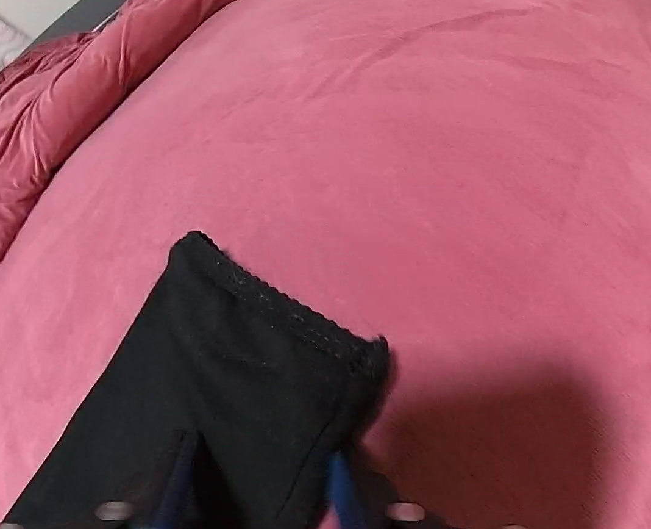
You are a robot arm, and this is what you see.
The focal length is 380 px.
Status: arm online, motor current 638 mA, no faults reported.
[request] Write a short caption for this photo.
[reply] Gripper at work over a bed
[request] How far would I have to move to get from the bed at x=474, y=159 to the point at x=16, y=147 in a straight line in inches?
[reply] 36.5
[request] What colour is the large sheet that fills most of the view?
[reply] The sheet is pink.
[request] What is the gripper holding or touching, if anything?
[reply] A piece of black fabric
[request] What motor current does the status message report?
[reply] The reported motor current is 638 mA.
